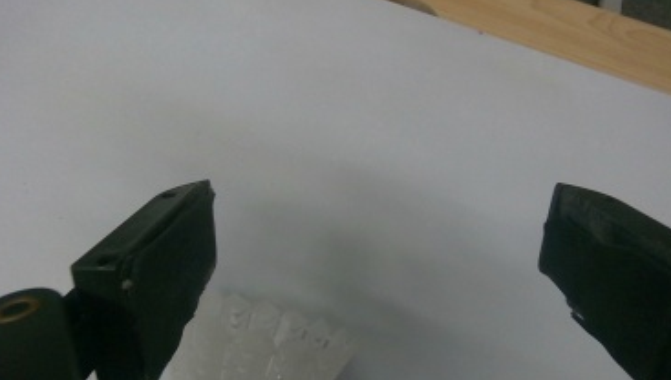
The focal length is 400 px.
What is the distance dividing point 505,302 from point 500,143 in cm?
8.6

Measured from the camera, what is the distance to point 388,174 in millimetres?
200

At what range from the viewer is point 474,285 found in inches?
7.11

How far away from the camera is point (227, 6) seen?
9.36 inches

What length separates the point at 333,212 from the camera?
188 millimetres

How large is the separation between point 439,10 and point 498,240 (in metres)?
0.18

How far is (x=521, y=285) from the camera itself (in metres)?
0.18

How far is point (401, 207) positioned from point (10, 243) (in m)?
0.17

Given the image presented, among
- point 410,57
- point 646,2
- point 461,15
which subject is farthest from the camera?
point 646,2

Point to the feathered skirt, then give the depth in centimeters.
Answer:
(262, 351), 15.8 centimeters

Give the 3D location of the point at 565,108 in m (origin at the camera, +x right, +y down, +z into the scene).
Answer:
(0.137, -0.048, 0.233)

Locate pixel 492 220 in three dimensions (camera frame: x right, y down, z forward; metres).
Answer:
(0.078, 0.015, 0.196)

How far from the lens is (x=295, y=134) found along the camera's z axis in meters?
0.20

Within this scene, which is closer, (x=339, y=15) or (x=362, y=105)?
(x=362, y=105)

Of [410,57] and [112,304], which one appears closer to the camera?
[112,304]

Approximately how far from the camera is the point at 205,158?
0.19m

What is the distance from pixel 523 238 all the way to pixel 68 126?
0.23m

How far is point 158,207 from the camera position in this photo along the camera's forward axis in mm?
79
